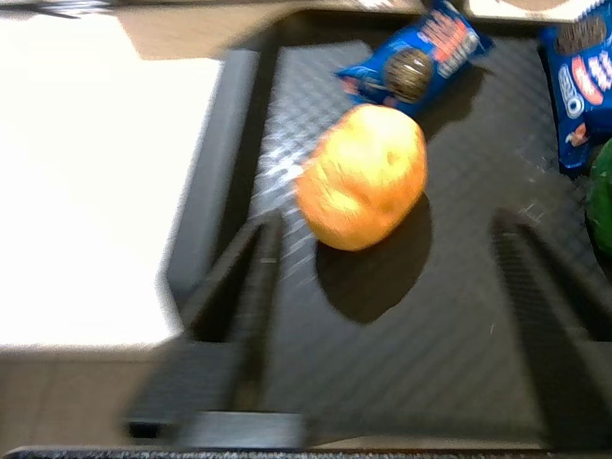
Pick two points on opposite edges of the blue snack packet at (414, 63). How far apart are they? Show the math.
Real size ≈ 9.0 cm
Opposite edges: (362, 102), (469, 24)
Size in pixels = √((469 − 362)² + (102 − 24)²) = 132 px
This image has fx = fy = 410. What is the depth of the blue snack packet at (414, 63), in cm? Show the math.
Distance = focal length × real size ÷ size in pixels = 410 × 9.0 ÷ 132 = 28.0 cm
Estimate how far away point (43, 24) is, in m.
0.351
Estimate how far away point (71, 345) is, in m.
0.241
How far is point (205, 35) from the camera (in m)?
0.356
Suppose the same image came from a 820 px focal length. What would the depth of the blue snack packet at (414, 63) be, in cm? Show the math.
Distance = focal length × real size ÷ size in pixels = 820 × 9.0 ÷ 132 = 55.9 cm
